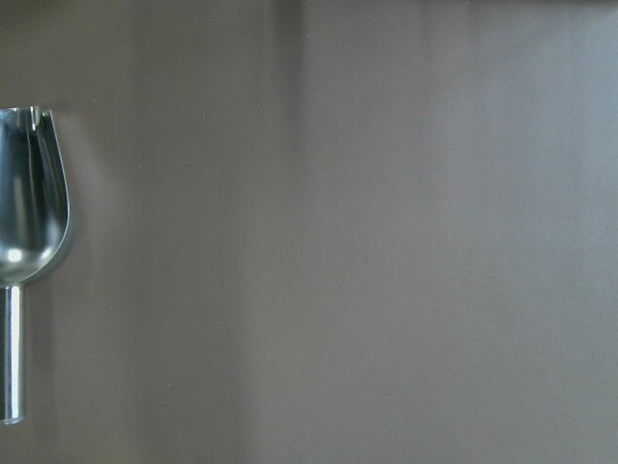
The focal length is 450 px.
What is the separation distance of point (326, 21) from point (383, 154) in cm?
11.9

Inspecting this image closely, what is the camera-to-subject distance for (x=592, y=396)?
0.37 m

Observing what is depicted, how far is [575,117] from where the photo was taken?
0.37 meters

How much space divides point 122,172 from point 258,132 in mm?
116

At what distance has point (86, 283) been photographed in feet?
1.19

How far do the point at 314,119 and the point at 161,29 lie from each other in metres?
0.15

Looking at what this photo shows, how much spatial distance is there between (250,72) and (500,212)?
0.776 feet

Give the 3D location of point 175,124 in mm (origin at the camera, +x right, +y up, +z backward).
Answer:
(-111, 87, -366)

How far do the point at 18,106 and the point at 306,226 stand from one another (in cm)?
25.5

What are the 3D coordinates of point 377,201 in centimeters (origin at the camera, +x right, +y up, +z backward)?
(5.5, 2.4, -36.7)

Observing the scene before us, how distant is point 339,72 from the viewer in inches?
14.52

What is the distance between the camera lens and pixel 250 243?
1.199 feet

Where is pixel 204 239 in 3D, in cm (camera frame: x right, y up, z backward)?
(-8.7, -0.7, -36.5)

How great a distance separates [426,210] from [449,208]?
1.9 centimetres

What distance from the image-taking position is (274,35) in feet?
1.21

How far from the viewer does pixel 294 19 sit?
14.52 inches

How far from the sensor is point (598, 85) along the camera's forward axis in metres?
0.37

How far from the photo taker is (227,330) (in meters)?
0.36
